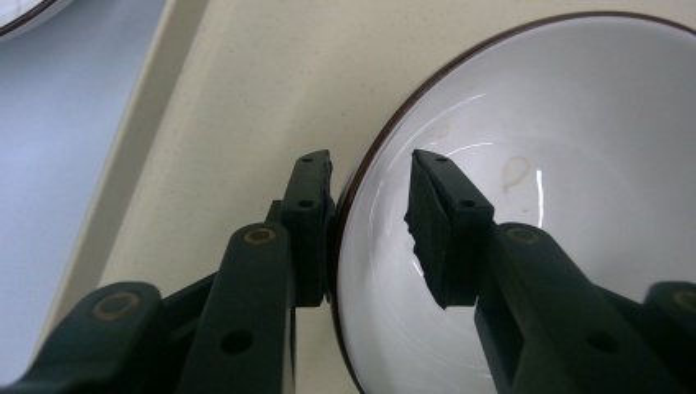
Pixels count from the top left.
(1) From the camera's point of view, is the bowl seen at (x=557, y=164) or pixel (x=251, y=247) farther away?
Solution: bowl seen at (x=557, y=164)
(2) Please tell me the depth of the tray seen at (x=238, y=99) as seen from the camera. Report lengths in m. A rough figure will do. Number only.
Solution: 0.14
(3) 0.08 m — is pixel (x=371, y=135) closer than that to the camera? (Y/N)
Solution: N.
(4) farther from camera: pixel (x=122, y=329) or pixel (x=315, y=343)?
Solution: pixel (x=315, y=343)
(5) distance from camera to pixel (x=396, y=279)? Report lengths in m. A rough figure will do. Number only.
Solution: 0.14
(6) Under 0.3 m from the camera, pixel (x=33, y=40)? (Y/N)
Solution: Y.
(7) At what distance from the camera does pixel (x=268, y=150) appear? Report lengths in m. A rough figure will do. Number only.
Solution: 0.14
